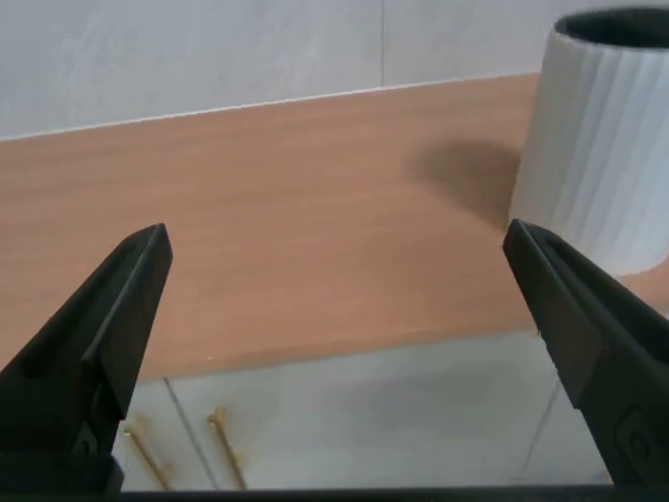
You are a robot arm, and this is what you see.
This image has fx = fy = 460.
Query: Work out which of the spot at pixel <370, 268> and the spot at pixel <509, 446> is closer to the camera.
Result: spot at pixel <370, 268>
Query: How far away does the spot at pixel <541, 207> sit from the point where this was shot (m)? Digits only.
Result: 0.445
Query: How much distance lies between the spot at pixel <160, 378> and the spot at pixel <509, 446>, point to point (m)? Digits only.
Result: 0.456
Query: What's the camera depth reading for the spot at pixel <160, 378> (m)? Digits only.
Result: 0.371
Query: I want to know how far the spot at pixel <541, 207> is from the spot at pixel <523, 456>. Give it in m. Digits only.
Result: 0.369
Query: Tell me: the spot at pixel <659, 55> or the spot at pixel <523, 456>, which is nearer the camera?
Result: spot at pixel <659, 55>
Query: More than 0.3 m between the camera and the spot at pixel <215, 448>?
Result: yes
